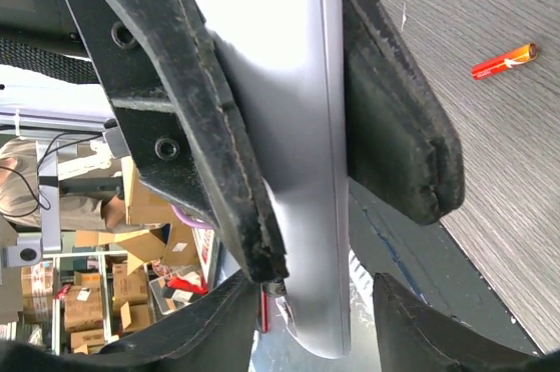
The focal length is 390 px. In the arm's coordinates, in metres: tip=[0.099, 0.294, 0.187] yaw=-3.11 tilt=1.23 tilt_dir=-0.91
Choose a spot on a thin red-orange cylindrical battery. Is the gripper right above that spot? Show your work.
Thin red-orange cylindrical battery: pixel (526, 53)
Spot straight below the gripper: (558, 258)
Gap right in the picture ~ -0.012 m
Gap up in the picture ~ 0.126 m
Picture right, in the arm's axes = (cos(yaw), sin(yaw)) = (cos(-3.11), sin(-3.11)) = (-1.000, -0.032)
Picture up, in the arm's axes = (-sin(yaw), cos(yaw)) = (0.032, -1.000)
Move = gap right * picture right + gap up * picture up = -0.012 * (-1.000, -0.032) + 0.126 * (0.032, -1.000) = (0.016, -0.126) m
New position = tip + move = (0.099, 0.294) + (0.016, -0.126) = (0.115, 0.168) m
Distance to move = sqrt(0.016**2 + (-0.126)**2) = 0.127 m
Lined up (within 0.02 m)? 0.127 >= 0.02, so no
